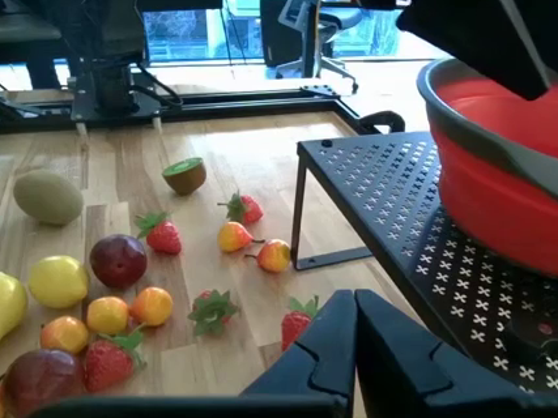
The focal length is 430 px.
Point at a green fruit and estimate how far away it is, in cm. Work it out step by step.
Location: (47, 197)
Edge pixels: (37, 218), (59, 175)
Apparent size = sqrt((59 - 37)**2 + (218 - 175)**2) = 48 px
Physical size ~ 4.9 cm
Distance = focal length * physical size / apparent size = 430 * 4.9 / 48 = 43.9 cm
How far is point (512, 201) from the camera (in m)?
0.204
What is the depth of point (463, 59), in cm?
22.3
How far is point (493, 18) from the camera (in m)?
0.204
